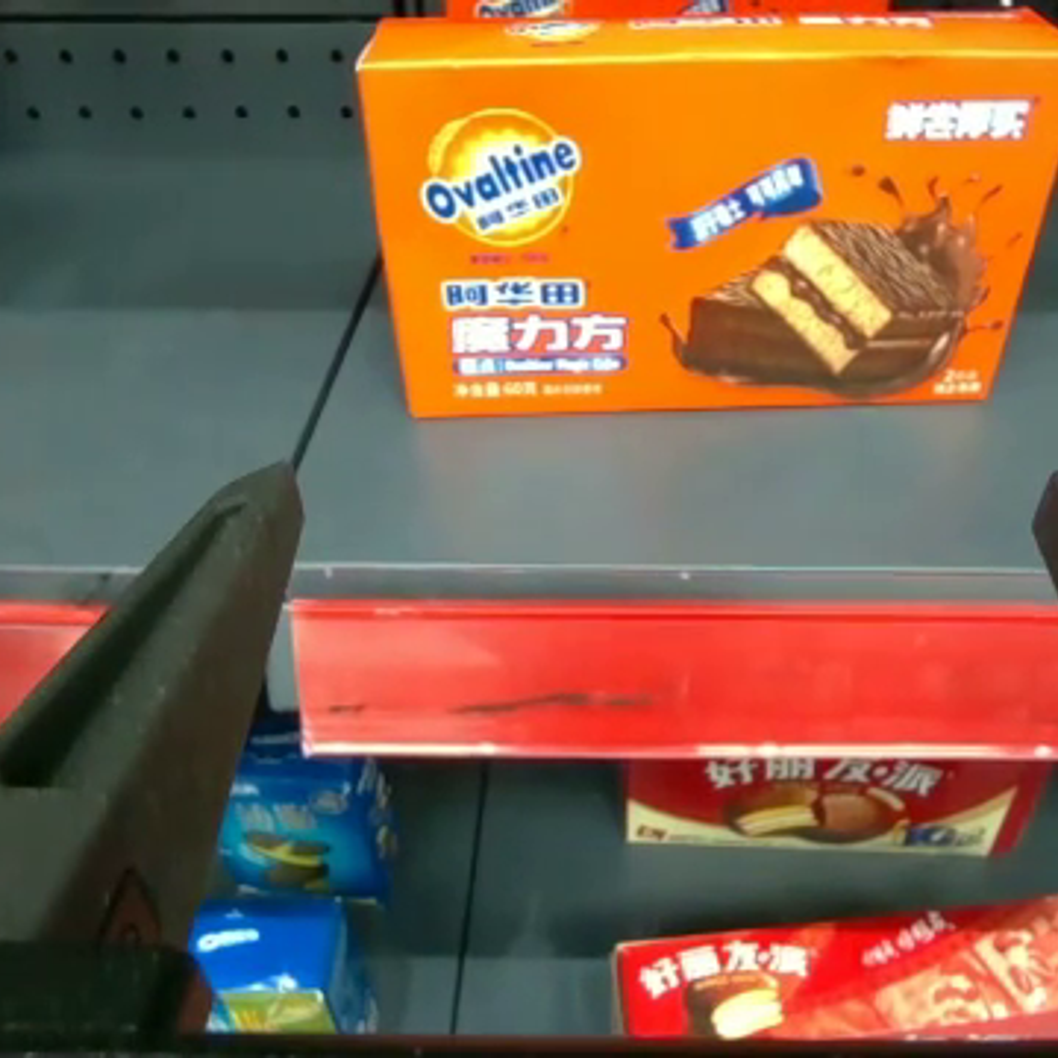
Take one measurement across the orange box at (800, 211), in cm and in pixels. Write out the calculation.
Real size: about 21.1 cm
Opposite edges: (380, 219), (1044, 207)
Size in the image = sqrt((1044 - 380)^2 + (219 - 207)^2) = 664 px
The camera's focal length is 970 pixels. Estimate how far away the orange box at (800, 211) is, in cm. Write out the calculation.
Distance = focal length * real size / size in the image = 970 * 21.1 / 664 = 30.8 cm
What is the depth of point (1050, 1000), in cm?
49.8
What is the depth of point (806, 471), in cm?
29.7
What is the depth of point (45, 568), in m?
0.255
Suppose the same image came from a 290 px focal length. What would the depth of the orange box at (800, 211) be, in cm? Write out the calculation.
Distance = focal length * real size / size in the image = 290 * 21.1 / 664 = 9.2 cm
